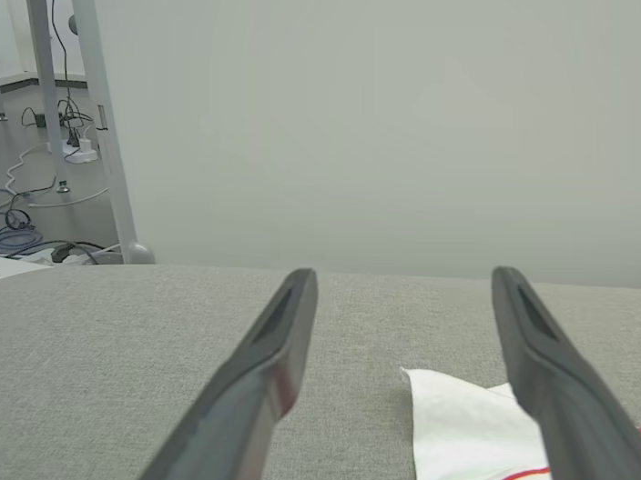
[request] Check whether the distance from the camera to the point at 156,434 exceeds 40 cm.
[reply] no
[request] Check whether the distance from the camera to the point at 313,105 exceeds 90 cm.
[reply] no
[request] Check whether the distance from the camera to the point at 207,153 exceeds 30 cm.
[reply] yes
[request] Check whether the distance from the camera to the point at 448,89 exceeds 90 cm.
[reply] no
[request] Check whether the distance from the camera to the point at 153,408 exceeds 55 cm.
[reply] no
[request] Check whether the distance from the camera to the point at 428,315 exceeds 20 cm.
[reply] yes
